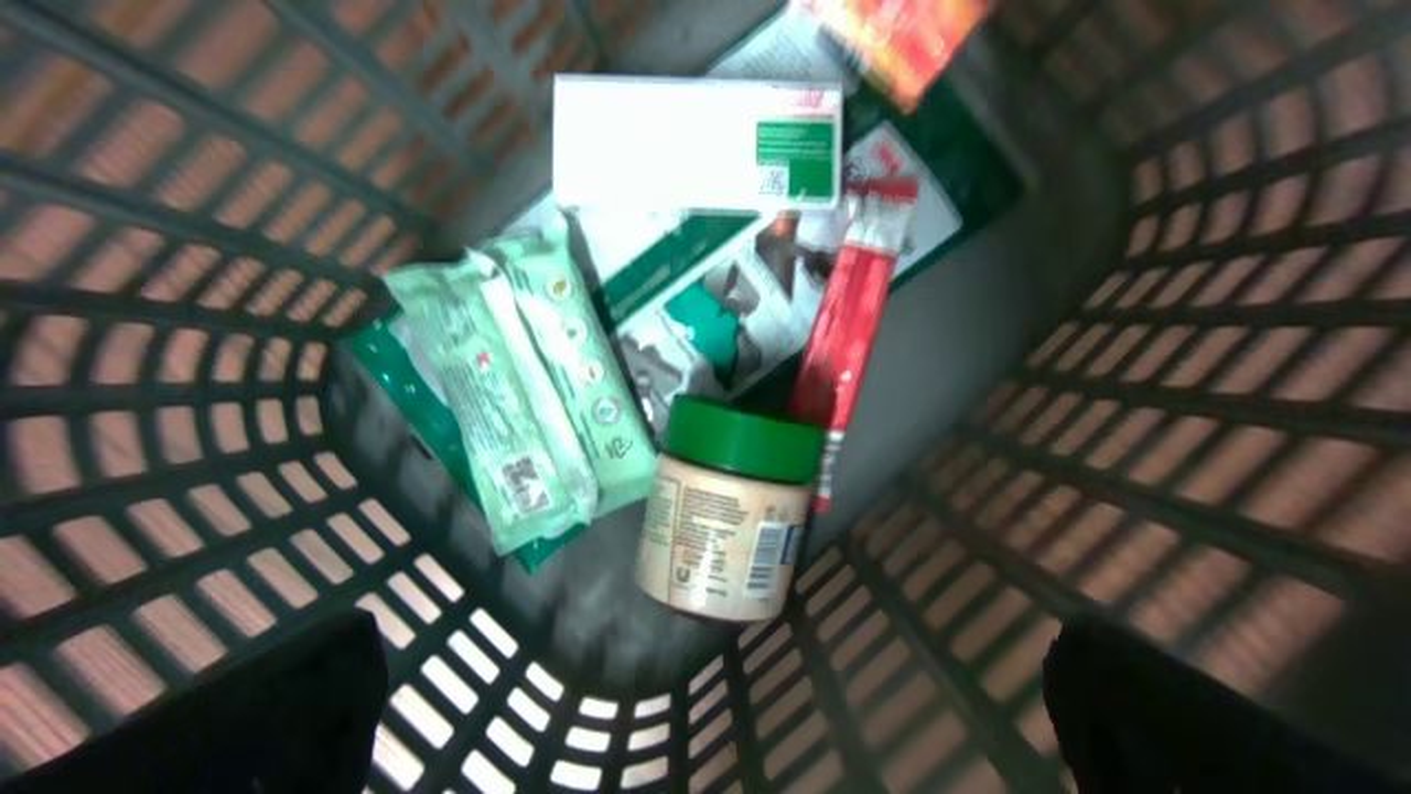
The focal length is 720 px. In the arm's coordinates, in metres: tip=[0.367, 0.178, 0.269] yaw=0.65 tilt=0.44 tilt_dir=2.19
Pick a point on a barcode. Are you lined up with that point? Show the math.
Barcode: at (772, 539)
Where the gripper would land: (701, 477)
Offset right in the picture ≈ 0.028 m
Offset up in the picture ≈ -0.025 m
Picture right, in the arm's axes = (cos(yaw), sin(yaw)) = (cos(0.65), sin(0.65)) = (0.796, 0.605)
Picture up, in the arm's axes = (-sin(yaw), cos(yaw)) = (-0.605, 0.796)
Move = offset right * picture right + offset up * picture up = 0.028 * (0.796, 0.605) + (-0.025) * (-0.605, 0.796) = (0.037, -0.003) m
Target = tip + move = (0.367, 0.178) + (0.037, -0.003) = (0.404, 0.175) m
Length of the move = sqrt(0.037^2 + (-0.003)^2) = 0.037 m
Lined up (within 0.02 m)? 0.037 >= 0.02, so no
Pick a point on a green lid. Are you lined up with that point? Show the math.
Green lid: at (752, 444)
Where the gripper would land: (701, 477)
Offset right in the picture ≈ 0.020 m
Offset up in the picture ≈ 0.013 m
Picture right, in the arm's axes = (cos(yaw), sin(yaw)) = (cos(0.65), sin(0.65)) = (0.796, 0.605)
Picture up, in the arm's axes = (-sin(yaw), cos(yaw)) = (-0.605, 0.796)
Move = offset right * picture right + offset up * picture up = 0.020 * (0.796, 0.605) + 0.013 * (-0.605, 0.796) = (0.008, 0.022) m
Target = tip + move = (0.367, 0.178) + (0.008, 0.022) = (0.375, 0.200) m
Length of the move = sqrt(0.008^2 + 0.022^2) = 0.023 m
Lined up (within 0.02 m)? 0.023 >= 0.02, so no
